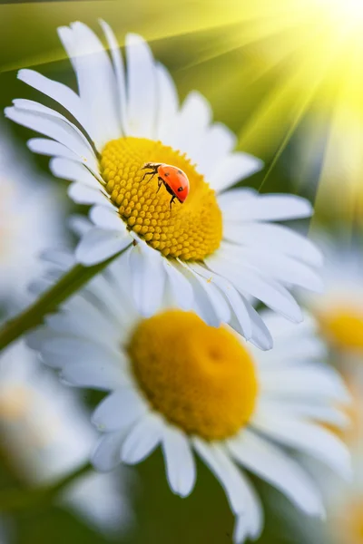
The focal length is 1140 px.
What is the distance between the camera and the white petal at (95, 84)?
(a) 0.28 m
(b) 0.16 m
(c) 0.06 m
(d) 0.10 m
(b) 0.16 m
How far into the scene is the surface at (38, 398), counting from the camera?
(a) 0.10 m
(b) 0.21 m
(b) 0.21 m
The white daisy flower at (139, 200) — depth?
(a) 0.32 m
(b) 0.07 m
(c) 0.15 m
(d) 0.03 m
(c) 0.15 m
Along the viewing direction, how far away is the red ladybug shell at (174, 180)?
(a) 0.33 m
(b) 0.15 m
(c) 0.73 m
(b) 0.15 m
